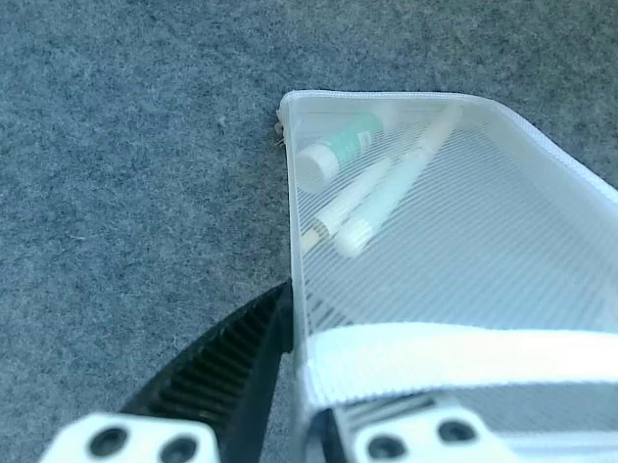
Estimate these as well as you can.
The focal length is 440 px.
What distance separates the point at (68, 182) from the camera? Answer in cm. Approx. 25.9 centimeters.
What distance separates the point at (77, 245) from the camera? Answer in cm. Approx. 25.7 centimeters.
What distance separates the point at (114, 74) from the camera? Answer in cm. Approx. 26.4 centimeters.
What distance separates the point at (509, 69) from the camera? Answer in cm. Approx. 26.5 centimeters.
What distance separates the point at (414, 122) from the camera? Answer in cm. Approx. 25.9 centimeters.
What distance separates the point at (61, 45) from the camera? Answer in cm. Approx. 26.5 centimeters.
